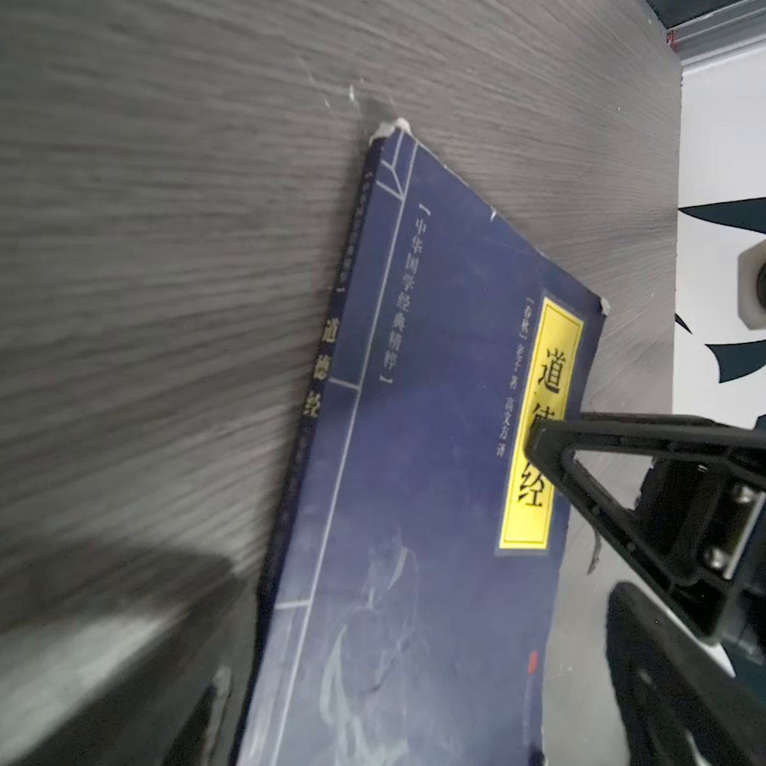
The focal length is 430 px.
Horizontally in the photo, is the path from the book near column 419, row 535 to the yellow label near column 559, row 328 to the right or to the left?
Right
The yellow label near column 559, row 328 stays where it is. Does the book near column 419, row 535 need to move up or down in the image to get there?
Up
